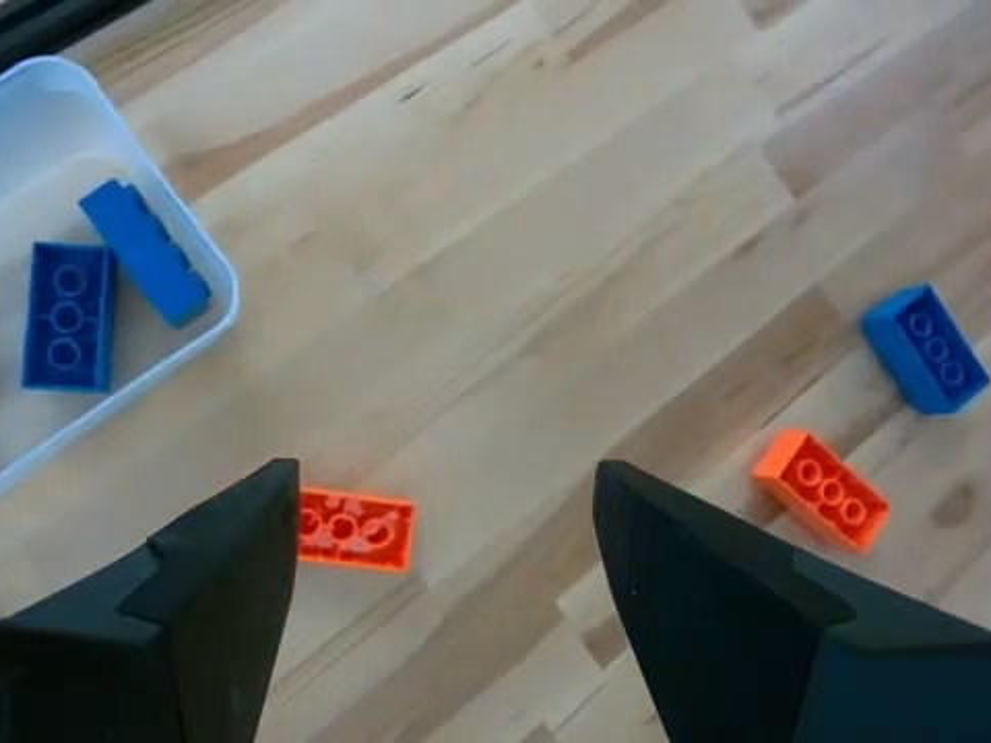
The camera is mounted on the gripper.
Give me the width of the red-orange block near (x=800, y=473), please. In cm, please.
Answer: ~3.5cm
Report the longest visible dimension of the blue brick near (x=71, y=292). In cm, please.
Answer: ~6.3cm
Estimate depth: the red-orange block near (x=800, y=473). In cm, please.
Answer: ~34.0cm
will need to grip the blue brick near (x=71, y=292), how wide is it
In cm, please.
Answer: ~3.5cm
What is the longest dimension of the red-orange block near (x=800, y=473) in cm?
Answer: ~6.9cm
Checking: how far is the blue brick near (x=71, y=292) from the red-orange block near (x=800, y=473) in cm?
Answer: ~36.3cm
